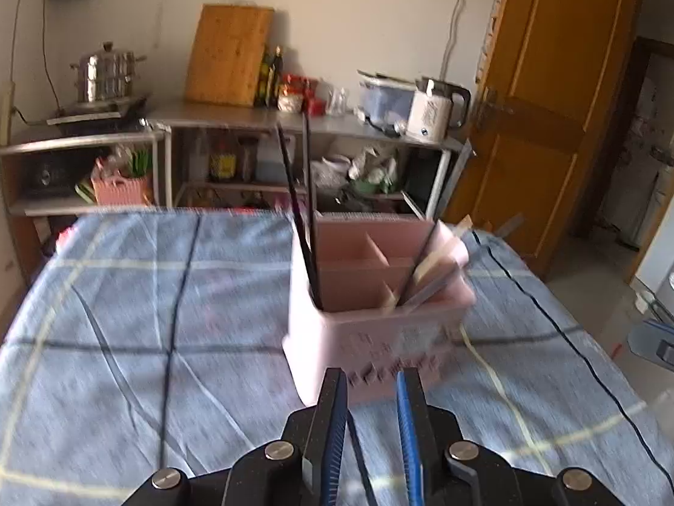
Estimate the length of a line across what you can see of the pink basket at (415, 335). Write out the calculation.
Physical size ≈ 16.6 cm
Edge pixels: (378, 398), (380, 220)
Apparent size = √((380 − 378)² + (398 − 220)²) = 178 px
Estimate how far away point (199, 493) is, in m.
0.065
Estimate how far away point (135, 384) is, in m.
0.281
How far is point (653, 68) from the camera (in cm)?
224.8
